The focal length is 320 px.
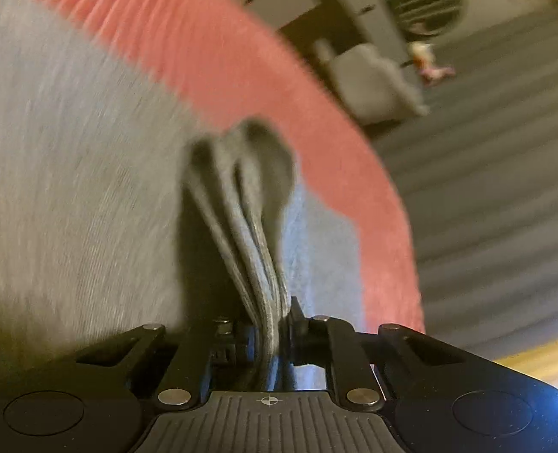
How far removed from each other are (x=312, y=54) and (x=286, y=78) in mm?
1207

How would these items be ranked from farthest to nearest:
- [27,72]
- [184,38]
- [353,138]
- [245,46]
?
[353,138] > [245,46] > [184,38] > [27,72]

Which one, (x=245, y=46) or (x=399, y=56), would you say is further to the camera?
(x=399, y=56)

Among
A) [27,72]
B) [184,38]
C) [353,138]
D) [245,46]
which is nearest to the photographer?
[27,72]

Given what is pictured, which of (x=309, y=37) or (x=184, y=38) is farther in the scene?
(x=309, y=37)

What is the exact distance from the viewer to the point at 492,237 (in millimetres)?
1153

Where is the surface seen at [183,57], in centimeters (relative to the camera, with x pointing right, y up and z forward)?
(-7.7, 13.9, 22.9)

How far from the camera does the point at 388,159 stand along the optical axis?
1.633 m

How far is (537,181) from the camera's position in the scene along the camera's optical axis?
1.076m

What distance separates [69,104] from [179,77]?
14.3 centimetres

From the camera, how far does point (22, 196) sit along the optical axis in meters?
0.076

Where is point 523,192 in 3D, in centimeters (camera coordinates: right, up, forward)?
(108.4, 14.9, 110.9)

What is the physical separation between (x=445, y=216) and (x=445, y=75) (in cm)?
91.8

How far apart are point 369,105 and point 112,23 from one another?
135.0 cm

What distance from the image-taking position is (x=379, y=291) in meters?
0.437

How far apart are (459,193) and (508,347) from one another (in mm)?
726

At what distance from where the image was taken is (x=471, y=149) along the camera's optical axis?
133.9cm

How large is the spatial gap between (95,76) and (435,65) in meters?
2.088

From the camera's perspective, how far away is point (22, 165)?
3.01 inches

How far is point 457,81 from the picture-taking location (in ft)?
4.935

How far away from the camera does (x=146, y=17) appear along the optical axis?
204mm

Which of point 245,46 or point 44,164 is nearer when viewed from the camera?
point 44,164

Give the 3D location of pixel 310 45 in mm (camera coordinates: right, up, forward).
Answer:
(158, 866, 1364)
